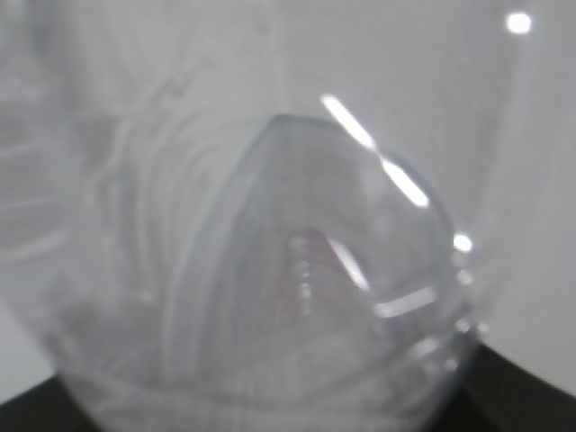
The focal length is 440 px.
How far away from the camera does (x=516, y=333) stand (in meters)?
0.290
